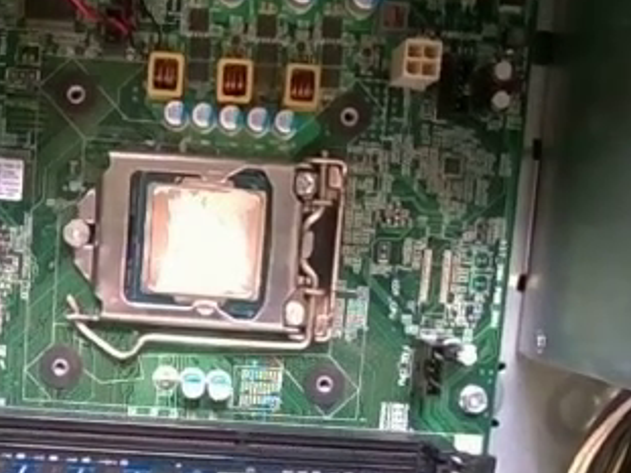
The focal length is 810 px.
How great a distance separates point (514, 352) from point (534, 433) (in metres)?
0.026

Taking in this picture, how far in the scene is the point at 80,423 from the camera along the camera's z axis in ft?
0.698

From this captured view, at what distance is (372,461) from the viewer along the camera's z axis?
224 mm

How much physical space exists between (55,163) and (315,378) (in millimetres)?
94

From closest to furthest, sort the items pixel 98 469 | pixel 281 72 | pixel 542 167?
1. pixel 98 469
2. pixel 281 72
3. pixel 542 167

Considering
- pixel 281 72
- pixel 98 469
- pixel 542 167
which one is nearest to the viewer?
pixel 98 469

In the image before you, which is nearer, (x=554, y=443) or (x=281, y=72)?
(x=281, y=72)

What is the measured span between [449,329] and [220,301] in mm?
67

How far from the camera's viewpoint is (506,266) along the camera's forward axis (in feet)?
0.785

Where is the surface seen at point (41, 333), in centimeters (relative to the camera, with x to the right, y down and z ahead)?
(-7.6, 2.7, 21.5)

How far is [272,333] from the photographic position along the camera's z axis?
22.5cm

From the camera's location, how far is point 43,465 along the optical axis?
7.90 inches

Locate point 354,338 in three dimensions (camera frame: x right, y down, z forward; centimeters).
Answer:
(1.1, 2.9, 23.1)

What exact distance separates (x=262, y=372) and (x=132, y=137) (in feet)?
0.246

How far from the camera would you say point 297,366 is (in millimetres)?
228

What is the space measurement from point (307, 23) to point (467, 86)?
0.047 m

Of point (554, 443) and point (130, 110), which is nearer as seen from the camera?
point (130, 110)

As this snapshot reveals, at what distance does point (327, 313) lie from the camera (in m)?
0.227

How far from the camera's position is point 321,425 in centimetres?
22.9

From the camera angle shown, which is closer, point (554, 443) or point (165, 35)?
point (165, 35)

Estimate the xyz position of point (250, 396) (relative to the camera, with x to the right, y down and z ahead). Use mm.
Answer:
(-18, 45, 225)

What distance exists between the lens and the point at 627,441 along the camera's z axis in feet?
0.778

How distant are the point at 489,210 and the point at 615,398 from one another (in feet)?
0.215
